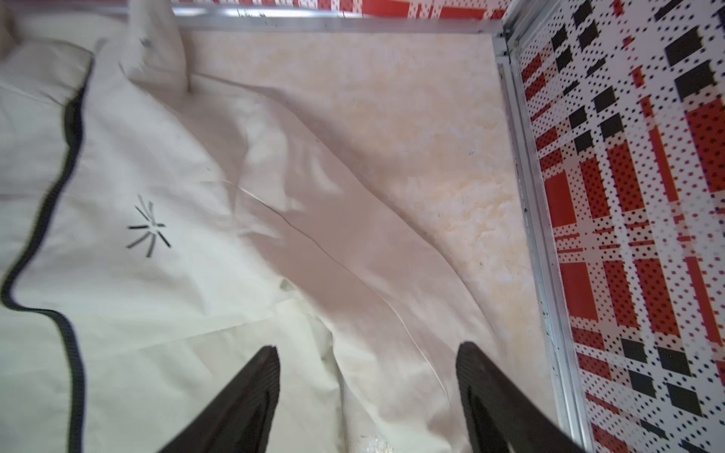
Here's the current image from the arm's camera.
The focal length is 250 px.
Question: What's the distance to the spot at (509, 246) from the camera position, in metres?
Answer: It's roughly 0.320 metres from the lens.

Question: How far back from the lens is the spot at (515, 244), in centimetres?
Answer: Looks like 32.0 centimetres.

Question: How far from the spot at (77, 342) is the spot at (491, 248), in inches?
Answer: That's roughly 17.4 inches.

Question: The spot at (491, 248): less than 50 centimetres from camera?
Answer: yes

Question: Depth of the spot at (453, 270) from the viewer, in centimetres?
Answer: Somewhere near 29.1 centimetres.

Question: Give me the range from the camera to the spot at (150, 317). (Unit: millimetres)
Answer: 241 millimetres.

